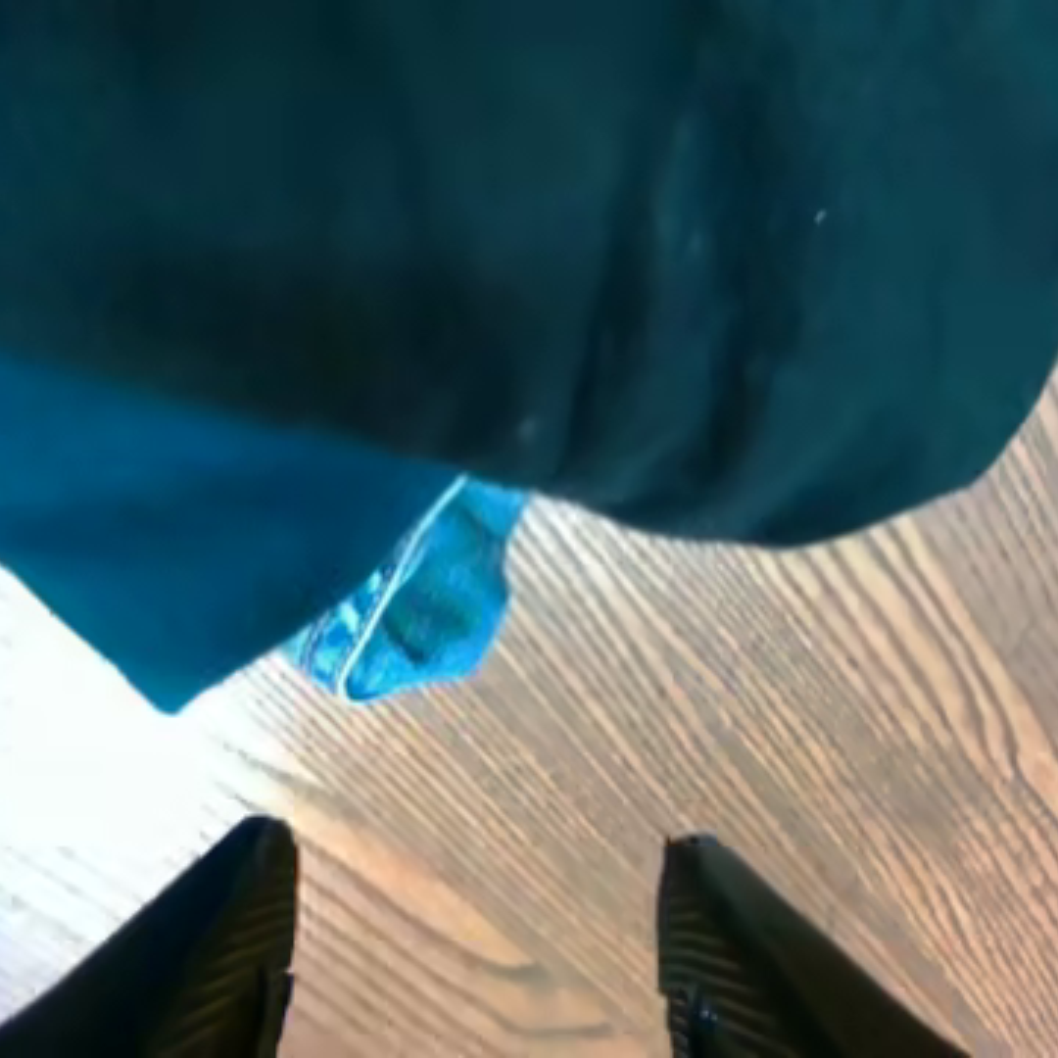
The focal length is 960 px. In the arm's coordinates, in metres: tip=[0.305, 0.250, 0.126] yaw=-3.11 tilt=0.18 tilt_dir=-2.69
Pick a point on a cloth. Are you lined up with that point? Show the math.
Cloth: pixel (401, 642)
Where the gripper would land: (387, 459)
Error right in the picture ≈ -0.001 m
Error up in the picture ≈ -0.027 m
Picture right, in the arm's axes = (cos(yaw), sin(yaw)) = (cos(-3.11), sin(-3.11)) = (-1.000, -0.032)
Picture up, in the arm's axes = (-sin(yaw), cos(yaw)) = (0.032, -1.000)
Move = error right · picture right + error up · picture up = -0.001 · (-1.000, -0.032) + (-0.027) · (0.032, -1.000) = (0.000, 0.027) m
New position = tip + move = (0.305, 0.250) + (0.000, 0.027) = (0.305, 0.277) m
Distance to move = √(0.000² + 0.027²) = 0.027 m
Lined up (within 0.02 m)? 0.027 ≥ 0.02, so no
